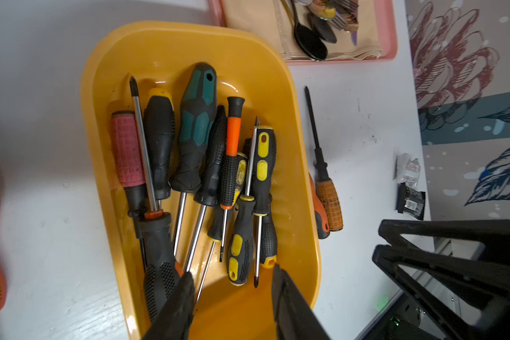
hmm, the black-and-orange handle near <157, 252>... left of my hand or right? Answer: left
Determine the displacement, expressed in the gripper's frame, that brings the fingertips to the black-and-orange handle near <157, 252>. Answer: left: 2.3 inches, down: 1.6 inches and forward: 2.0 inches
